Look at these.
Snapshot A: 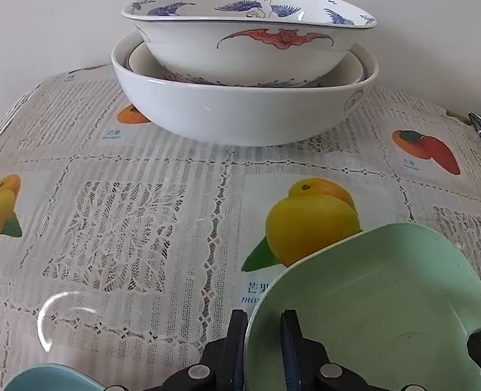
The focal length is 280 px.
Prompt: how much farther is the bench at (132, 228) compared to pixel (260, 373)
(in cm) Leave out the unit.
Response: 5.7

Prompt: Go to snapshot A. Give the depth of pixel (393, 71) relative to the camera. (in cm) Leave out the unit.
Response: 29.3

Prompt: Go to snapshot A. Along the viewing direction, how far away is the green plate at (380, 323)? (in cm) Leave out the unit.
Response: 12.3

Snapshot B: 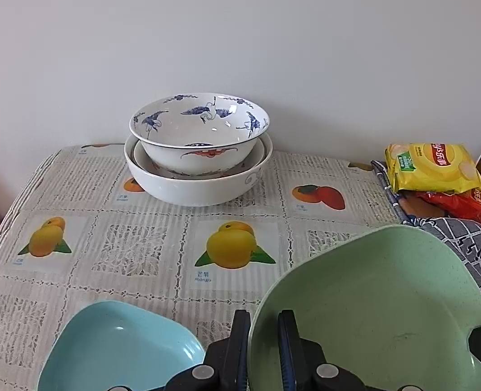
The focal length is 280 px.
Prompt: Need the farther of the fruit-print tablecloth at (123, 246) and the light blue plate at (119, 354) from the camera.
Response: fruit-print tablecloth

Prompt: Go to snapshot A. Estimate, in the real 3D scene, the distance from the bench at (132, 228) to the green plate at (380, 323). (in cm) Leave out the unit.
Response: 15.0

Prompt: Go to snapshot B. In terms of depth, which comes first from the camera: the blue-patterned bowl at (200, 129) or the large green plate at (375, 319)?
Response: large green plate

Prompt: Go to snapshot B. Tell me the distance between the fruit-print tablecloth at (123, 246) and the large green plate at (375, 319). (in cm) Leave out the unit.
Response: 27.5

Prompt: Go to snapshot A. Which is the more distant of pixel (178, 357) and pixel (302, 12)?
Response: pixel (302, 12)

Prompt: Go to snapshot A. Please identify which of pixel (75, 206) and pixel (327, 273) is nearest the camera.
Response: pixel (327, 273)

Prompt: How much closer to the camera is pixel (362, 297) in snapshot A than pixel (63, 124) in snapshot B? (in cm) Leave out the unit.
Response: 31.1

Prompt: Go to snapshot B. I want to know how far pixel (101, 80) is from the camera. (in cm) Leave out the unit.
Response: 40.9

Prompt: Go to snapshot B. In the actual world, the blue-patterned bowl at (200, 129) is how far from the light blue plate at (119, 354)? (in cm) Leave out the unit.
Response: 33.6

